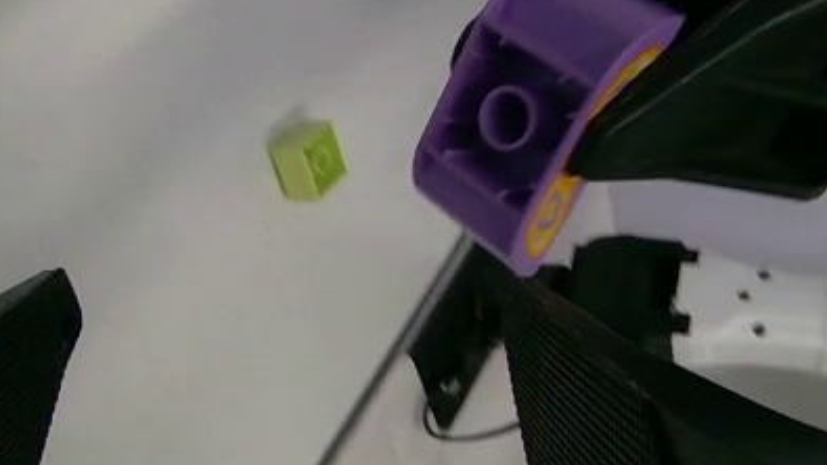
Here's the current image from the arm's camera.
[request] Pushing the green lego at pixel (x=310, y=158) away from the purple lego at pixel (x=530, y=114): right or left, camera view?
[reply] left
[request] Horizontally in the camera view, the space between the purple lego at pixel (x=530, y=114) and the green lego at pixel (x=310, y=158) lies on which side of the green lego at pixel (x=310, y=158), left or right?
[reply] right
